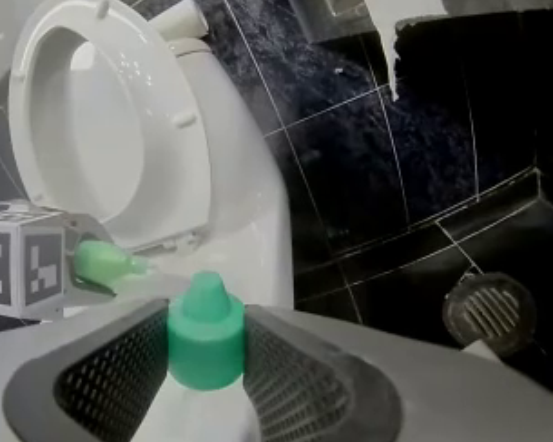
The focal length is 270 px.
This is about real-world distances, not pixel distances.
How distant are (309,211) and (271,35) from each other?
44.1 centimetres

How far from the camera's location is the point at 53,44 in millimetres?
273

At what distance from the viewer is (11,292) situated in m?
0.14

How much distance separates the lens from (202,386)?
11.1 cm

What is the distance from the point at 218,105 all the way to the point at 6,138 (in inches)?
25.26

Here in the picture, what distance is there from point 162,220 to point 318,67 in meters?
0.45

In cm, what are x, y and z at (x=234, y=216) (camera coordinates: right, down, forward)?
(-6.4, -0.6, 42.7)

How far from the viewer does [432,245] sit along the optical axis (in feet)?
2.46

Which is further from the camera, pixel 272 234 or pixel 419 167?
pixel 419 167

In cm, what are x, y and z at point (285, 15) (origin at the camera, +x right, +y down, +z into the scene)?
(3.9, -41.6, 47.2)

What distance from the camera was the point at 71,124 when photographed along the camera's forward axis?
34.9 centimetres

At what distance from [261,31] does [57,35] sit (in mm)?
398

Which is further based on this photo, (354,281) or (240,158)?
(354,281)

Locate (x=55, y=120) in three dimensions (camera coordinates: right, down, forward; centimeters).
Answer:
(-35.7, -15.4, 33.2)

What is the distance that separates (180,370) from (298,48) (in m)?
0.59

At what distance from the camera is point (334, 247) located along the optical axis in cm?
81.5

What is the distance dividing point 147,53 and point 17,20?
0.56m

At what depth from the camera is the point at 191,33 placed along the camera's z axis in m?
0.42

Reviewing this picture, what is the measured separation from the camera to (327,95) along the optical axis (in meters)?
0.58

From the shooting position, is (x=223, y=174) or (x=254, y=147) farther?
(x=254, y=147)

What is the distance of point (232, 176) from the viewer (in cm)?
43.5
